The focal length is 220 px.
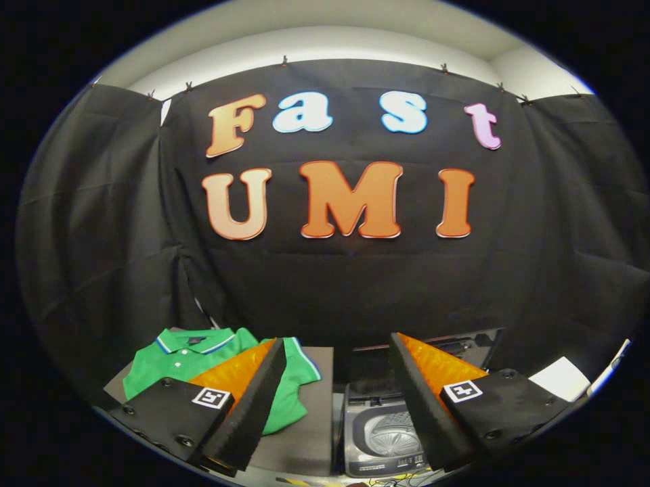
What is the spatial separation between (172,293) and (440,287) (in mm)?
1193

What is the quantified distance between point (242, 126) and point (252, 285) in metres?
0.77

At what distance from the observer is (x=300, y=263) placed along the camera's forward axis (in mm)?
848

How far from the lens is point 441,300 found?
33.30 inches

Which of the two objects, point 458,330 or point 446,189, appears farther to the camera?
point 458,330

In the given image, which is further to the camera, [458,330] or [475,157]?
[458,330]

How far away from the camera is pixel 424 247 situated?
804mm

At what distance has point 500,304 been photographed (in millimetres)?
810

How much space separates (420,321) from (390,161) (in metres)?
0.80

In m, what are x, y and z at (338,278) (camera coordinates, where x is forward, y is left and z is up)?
(0.851, -0.054, -0.157)

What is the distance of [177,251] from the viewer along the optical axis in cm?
82.2

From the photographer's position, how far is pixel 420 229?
79.0 cm

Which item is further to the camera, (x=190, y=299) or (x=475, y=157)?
(x=190, y=299)

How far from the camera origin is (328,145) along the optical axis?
0.74 metres

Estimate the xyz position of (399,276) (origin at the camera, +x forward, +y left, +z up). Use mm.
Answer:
(835, -300, -151)

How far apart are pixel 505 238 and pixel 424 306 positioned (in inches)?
21.48

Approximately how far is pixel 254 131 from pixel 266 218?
41.3cm

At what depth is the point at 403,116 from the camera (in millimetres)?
695

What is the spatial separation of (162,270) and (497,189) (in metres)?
1.54

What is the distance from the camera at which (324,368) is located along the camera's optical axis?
369 mm

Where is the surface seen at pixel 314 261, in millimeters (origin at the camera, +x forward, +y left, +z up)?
(842, 41, -79)
